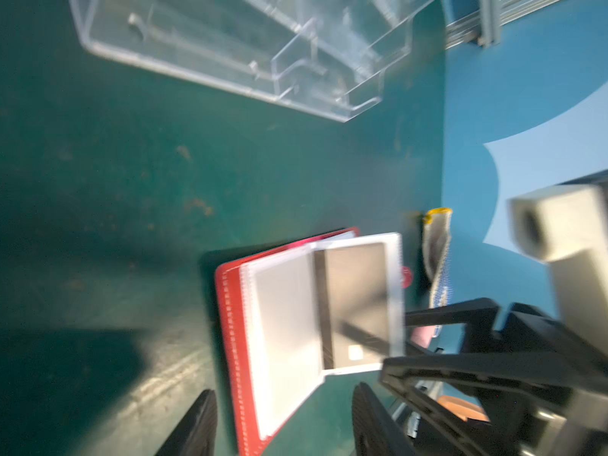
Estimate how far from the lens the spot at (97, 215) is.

84 mm

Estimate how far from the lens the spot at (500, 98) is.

583 mm

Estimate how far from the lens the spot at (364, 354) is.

183 mm

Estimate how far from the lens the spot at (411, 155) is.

392 mm

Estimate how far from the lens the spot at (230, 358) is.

122 mm

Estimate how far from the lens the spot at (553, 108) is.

544 mm

